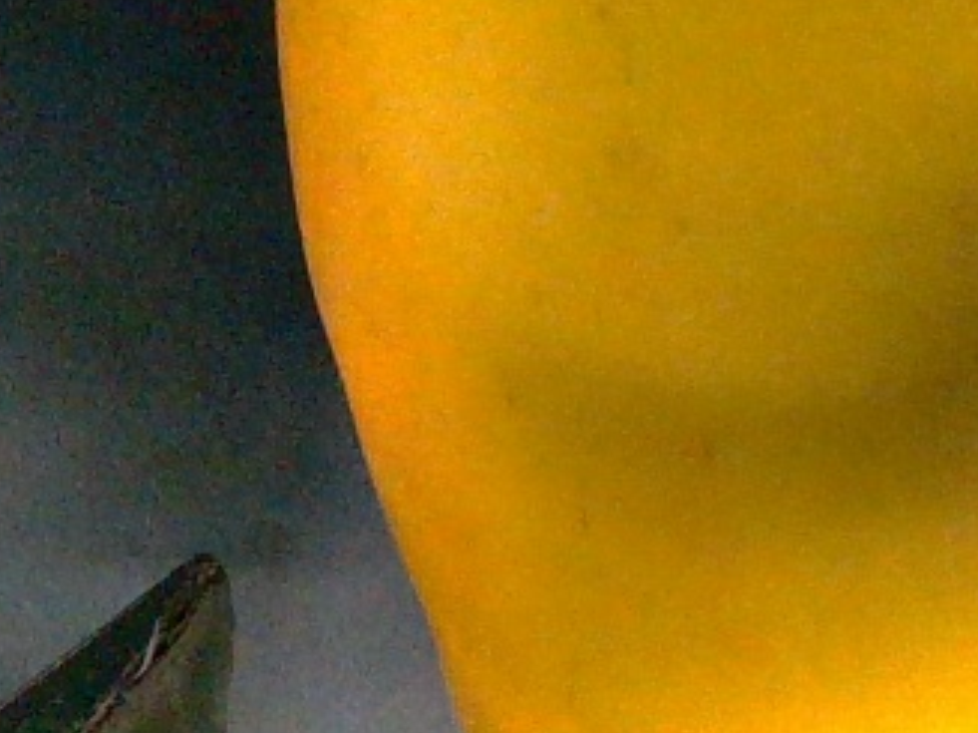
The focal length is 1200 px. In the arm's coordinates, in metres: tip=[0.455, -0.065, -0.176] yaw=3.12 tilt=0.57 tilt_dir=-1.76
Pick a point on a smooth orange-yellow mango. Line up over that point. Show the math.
Smooth orange-yellow mango: pixel (713, 357)
Where the gripper would land: (716, 607)
Gap right in the image ≈ -0.007 m
Gap up in the image ≈ 0.020 m
Image right, in the arm's axes = (cos(yaw), sin(yaw)) = (cos(3.12), sin(3.12)) = (-1.000, 0.022)
Image up, in the arm's axes = (-sin(yaw), cos(yaw)) = (-0.022, -1.000)
Move = gap right × image right + gap up × image up = -0.007 × (-1.000, 0.022) + 0.020 × (-0.022, -1.000) = (0.007, -0.020) m
New position = tip + move = (0.455, -0.065) + (0.007, -0.020) = (0.462, -0.085) m
Distance to move = √(0.007² + (-0.020)²) = 0.021 m
Already lined up (within 0.02 m)? 0.021 ≥ 0.02, so no
